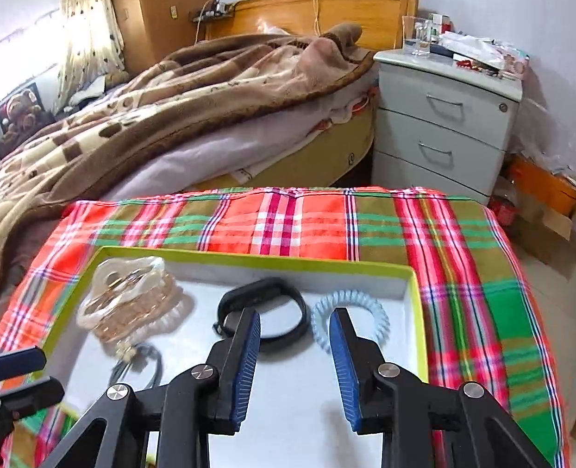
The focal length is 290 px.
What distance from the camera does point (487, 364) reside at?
15.1 cm

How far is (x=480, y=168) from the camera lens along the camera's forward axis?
2.012 feet

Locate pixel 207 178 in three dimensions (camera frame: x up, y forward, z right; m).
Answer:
(0.111, 0.547, -0.161)

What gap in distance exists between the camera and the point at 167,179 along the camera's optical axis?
48.9cm

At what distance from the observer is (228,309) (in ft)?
0.645

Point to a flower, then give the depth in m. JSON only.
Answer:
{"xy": [141, 366], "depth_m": 0.178}

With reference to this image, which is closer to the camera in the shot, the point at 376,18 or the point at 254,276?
the point at 254,276

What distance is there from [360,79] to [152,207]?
25.67 inches

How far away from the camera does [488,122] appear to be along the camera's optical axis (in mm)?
532

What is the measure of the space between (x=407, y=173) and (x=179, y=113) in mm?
644

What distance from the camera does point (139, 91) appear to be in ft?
2.839

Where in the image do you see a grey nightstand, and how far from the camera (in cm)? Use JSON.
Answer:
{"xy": [442, 121], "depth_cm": 62.4}

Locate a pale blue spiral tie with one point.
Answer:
[372,306]

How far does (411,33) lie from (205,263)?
2.551 ft

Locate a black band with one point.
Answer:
[281,301]

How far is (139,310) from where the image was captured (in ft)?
0.640

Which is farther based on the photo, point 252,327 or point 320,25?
point 320,25

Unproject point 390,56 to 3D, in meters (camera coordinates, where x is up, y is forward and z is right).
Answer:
(0.476, 0.617, 0.269)

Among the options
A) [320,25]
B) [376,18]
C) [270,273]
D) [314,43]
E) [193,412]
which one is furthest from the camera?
[320,25]

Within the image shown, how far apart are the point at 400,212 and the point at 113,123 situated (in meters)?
0.822

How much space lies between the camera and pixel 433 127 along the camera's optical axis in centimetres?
65.3

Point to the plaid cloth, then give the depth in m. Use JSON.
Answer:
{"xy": [457, 258], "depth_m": 0.222}
